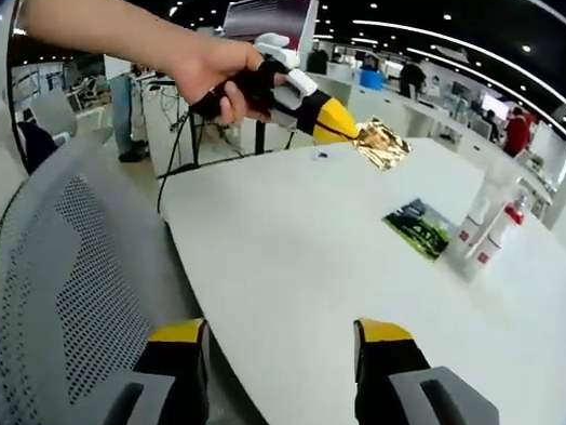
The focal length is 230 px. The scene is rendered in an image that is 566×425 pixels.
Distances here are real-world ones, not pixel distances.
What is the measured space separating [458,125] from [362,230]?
9.661ft

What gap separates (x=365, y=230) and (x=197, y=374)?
0.32 metres

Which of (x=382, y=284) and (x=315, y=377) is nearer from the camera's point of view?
(x=315, y=377)

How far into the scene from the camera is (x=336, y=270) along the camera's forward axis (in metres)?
0.27

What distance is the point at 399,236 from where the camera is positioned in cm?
34.0

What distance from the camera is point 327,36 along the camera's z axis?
13.363 feet

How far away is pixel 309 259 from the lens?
284 millimetres

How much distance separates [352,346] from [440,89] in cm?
613.6

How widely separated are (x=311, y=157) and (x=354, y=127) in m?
0.30

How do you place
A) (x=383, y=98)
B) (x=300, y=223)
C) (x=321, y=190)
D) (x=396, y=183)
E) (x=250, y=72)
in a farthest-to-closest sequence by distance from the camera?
(x=383, y=98) → (x=396, y=183) → (x=321, y=190) → (x=300, y=223) → (x=250, y=72)

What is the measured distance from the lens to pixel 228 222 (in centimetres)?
31.9

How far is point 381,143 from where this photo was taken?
0.23m

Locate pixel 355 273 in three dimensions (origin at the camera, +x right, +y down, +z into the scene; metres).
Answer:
(0.093, 0.076, 0.274)

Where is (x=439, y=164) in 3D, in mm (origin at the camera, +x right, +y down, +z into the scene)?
(563, -179, 675)

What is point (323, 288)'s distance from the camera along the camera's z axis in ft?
0.82

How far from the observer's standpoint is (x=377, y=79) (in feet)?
8.00

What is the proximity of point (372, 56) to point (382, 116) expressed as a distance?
95.75 inches

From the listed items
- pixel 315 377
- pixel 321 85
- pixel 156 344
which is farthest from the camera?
pixel 321 85

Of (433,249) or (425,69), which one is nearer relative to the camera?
(433,249)

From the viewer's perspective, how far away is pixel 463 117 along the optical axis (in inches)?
137.78

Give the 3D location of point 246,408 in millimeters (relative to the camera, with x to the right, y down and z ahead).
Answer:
(-31, 165, 139)

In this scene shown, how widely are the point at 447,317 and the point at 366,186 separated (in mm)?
306

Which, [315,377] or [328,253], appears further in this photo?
[328,253]
